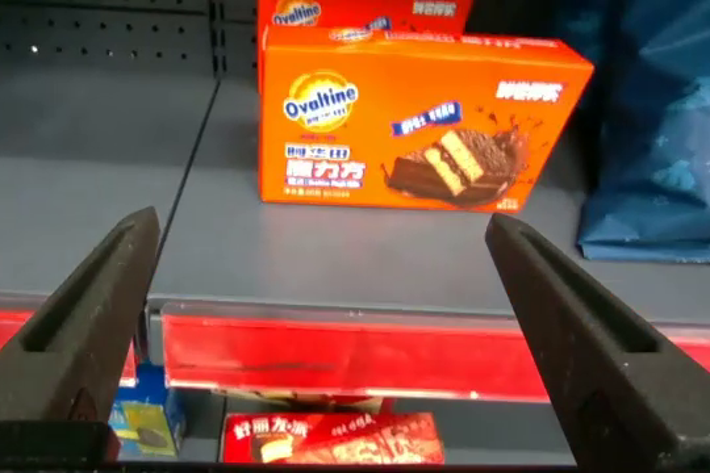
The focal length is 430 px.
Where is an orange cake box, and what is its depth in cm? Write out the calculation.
Location: (416, 118)
Edges: (262, 113), (562, 127)
Size in pixels = sqrt((562 - 262)**2 + (127 - 113)**2) = 300 px
Actual size ~ 17.5 cm
Distance = focal length * actual size / size in pixels = 430 * 17.5 / 300 = 25.1 cm
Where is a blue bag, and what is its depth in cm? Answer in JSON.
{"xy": [648, 221], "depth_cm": 25.7}
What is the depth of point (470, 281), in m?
0.245
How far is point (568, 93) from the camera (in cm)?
23.7
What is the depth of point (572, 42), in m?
0.350
